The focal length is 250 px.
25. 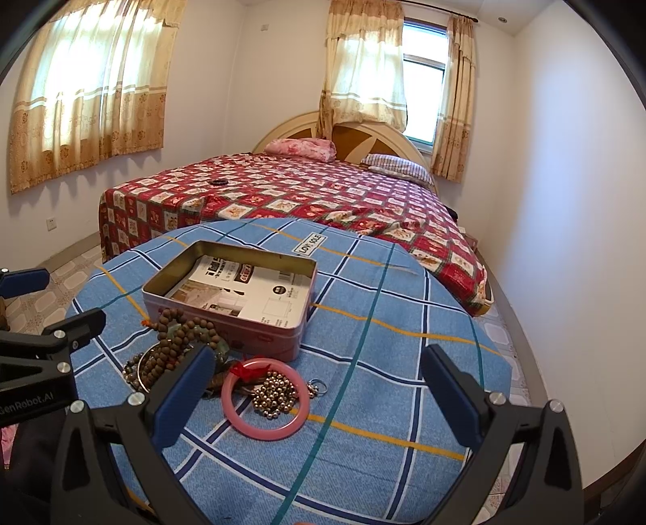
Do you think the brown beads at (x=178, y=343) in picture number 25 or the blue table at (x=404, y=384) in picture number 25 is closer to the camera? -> Closer: the brown beads
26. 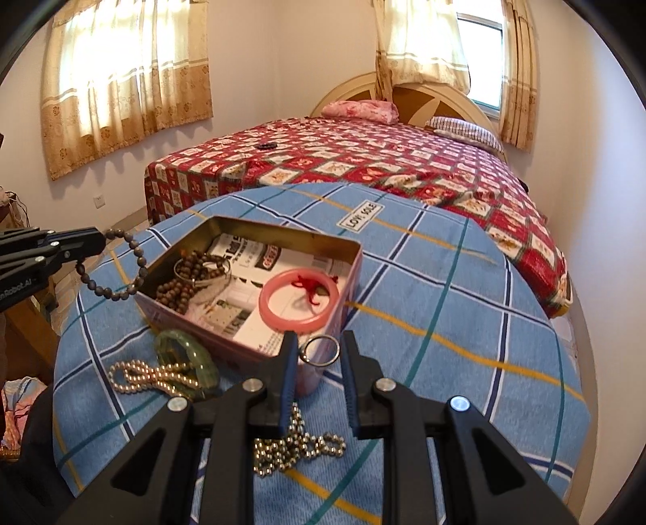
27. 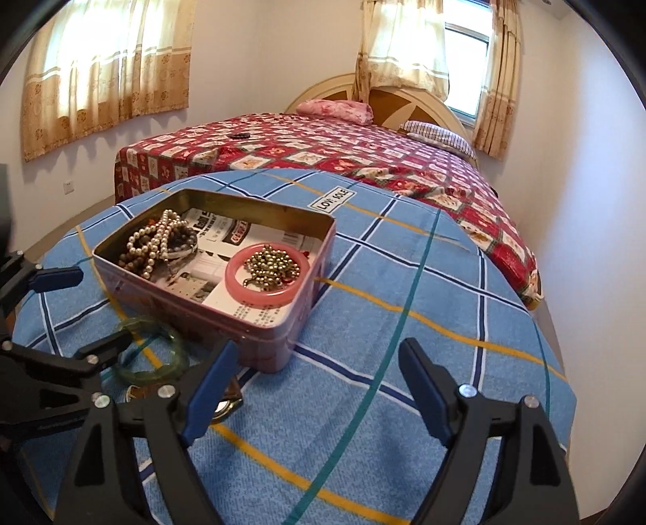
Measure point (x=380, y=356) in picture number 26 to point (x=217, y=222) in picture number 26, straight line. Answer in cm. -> Close to 25.8 cm.
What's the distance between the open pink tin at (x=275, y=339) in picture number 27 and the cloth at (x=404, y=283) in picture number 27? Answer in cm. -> Estimated: 15.8 cm.
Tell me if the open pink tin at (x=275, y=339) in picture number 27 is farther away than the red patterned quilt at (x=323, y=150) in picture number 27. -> no
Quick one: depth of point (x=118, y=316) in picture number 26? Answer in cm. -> 21.4 cm.
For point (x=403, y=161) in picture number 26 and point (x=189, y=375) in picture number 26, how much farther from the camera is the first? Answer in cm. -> by 53.6 cm
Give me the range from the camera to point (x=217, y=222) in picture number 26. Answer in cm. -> I'd say 30.8 cm.
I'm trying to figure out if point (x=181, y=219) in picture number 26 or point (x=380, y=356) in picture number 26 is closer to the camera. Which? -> Pretty sure it's point (x=380, y=356) in picture number 26.
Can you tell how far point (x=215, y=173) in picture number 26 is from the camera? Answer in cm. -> Roughly 66.6 cm.
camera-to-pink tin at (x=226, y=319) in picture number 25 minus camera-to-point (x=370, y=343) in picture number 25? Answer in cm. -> My estimate is -4.9 cm.
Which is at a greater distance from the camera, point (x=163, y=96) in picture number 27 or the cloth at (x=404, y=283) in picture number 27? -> Point (x=163, y=96) in picture number 27 is more distant.
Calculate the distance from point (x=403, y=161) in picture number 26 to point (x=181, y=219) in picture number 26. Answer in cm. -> ~68.1 cm
